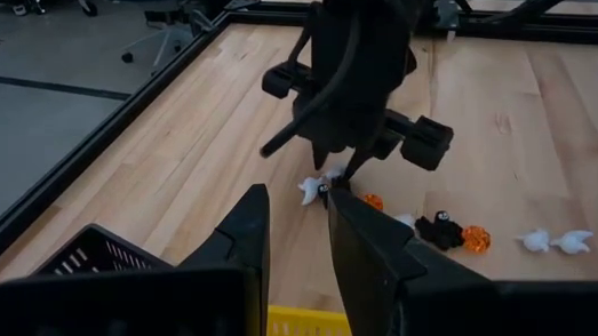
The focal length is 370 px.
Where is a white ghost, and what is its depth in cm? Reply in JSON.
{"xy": [571, 244], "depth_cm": 31.5}
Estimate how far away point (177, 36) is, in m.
2.666
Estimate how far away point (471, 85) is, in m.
0.523
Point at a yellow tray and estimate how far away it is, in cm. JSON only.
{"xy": [299, 327], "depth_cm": 24.4}
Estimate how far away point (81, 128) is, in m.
2.094
